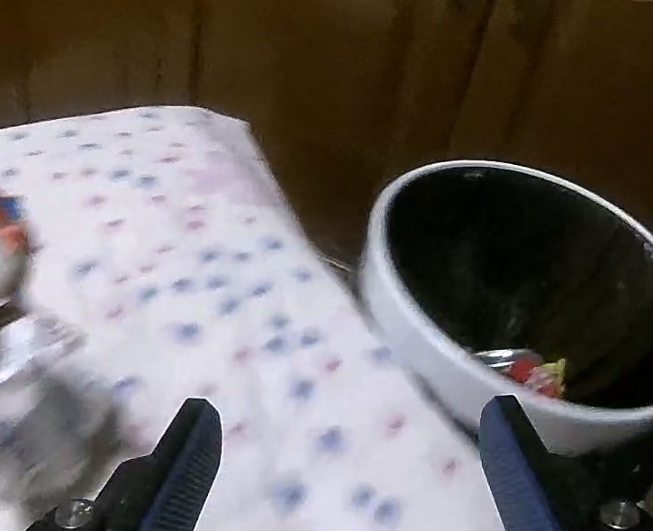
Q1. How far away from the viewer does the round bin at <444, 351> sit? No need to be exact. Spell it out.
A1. Twenty-three centimetres

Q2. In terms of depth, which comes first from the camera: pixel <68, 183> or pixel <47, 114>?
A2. Pixel <68, 183>

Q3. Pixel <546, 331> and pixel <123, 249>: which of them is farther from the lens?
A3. Pixel <546, 331>

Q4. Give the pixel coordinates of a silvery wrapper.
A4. <21, 405>

